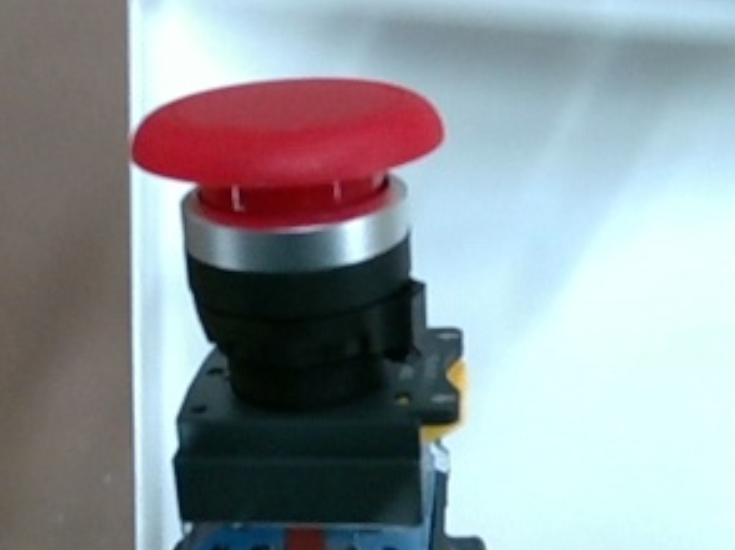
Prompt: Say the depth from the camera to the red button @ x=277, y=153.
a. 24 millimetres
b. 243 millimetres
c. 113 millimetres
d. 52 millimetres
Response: c

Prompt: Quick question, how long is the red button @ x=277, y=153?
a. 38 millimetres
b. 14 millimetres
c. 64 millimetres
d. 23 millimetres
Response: a

